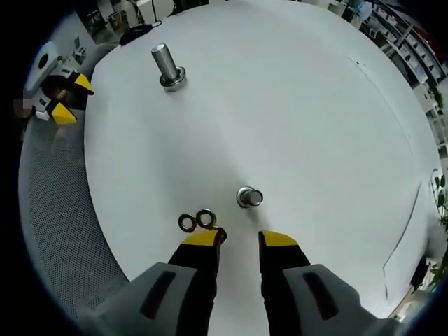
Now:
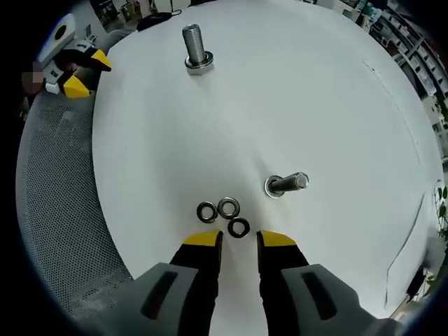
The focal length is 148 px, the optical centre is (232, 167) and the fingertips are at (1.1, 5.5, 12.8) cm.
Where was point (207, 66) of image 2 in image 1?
[181, 82]
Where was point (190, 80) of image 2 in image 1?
[166, 96]
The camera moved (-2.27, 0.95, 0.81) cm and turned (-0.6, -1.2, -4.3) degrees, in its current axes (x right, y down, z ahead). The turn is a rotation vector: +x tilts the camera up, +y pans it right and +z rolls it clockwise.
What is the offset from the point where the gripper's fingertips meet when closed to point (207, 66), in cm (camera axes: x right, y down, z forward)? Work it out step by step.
Match in image 1: (181, 82)
Lens distortion: too large to triangulate
Depth ~ 14.9 cm
Right of the camera ~ -3.1 cm
Down from the camera ~ -12.4 cm
From the fingertips = (right, down, depth) - fingertips = (-3.1, -12.4, 14.9) - (1.1, 5.5, 12.8) = (-4.2, -17.9, 2.1) cm
Between the fingers? no
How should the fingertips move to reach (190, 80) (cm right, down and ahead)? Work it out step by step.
Match in image 1: (166, 96)
Lens distortion: too large to triangulate
Depth ~ 15.9 cm
Right of the camera ~ -5.4 cm
Down from the camera ~ -11.1 cm
From the fingertips = (right, down, depth) - fingertips = (-5.4, -11.1, 15.9) - (1.1, 5.5, 12.8) = (-6.5, -16.6, 3.1) cm
Between the fingers? no
